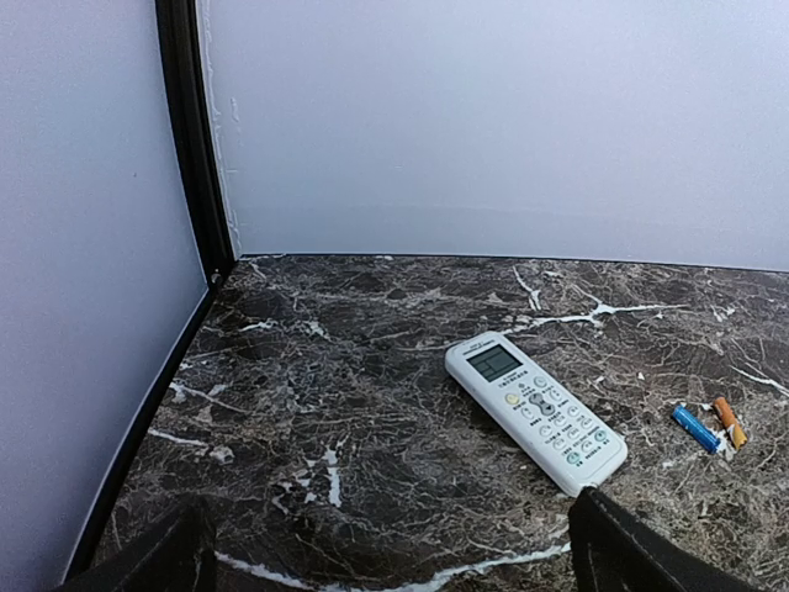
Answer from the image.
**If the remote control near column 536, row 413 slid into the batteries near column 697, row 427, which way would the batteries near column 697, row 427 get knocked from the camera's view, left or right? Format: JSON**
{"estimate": "right"}

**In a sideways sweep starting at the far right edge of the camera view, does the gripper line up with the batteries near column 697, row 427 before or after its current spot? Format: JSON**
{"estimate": "before"}

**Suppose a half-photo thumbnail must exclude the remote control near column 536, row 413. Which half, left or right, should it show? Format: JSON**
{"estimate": "left"}

